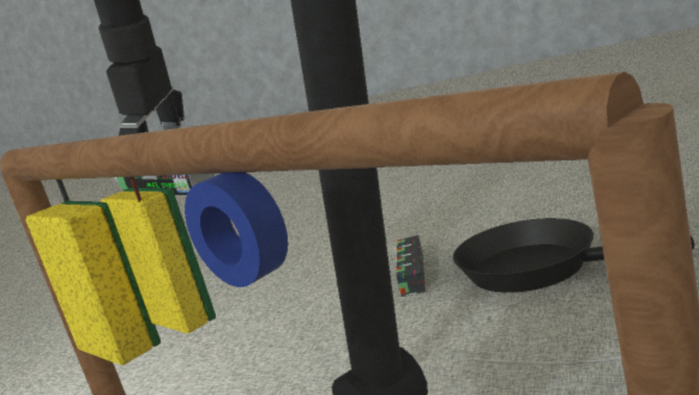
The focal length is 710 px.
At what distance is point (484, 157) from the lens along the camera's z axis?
23.7 cm

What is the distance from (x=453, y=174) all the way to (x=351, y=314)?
4.461 ft

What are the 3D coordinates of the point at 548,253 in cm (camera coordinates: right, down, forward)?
(35.4, 9.9, 126.0)

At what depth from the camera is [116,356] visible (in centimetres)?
47.7

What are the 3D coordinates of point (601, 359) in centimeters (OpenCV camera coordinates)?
(32.0, 20.6, 89.7)

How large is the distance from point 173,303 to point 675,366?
1.056 feet

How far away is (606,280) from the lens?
1.110m

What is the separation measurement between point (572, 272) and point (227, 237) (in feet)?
2.925

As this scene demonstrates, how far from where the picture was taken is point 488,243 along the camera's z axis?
132.3 centimetres

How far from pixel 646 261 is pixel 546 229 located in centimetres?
113.3

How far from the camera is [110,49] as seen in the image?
31.96 inches

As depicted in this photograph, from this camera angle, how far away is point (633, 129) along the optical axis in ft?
0.647

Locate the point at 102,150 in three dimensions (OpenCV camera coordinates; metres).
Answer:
(-0.148, -0.028, 0.426)

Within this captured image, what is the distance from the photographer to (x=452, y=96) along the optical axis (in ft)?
0.805

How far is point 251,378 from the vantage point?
3.614 ft

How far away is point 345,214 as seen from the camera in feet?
1.927
